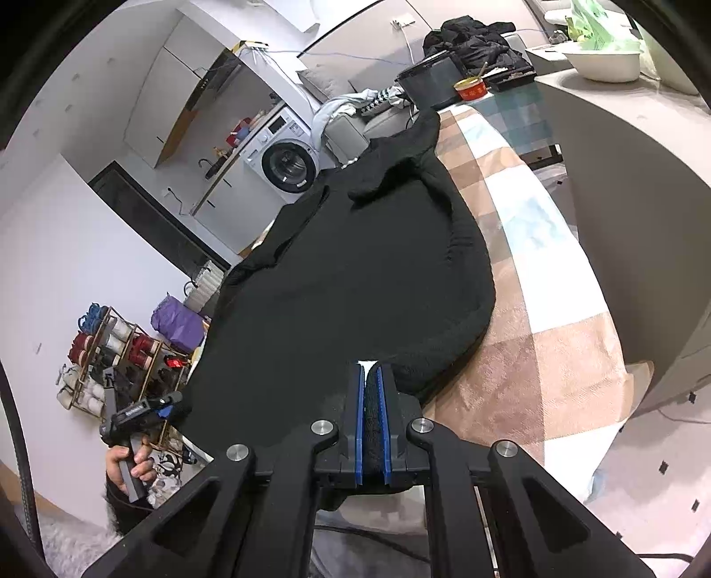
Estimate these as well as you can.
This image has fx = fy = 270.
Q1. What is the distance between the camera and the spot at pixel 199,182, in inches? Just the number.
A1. 103.3

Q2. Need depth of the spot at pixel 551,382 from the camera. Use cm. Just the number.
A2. 10.9

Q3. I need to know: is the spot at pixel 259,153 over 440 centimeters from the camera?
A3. nope

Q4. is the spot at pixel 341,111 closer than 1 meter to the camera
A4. nope

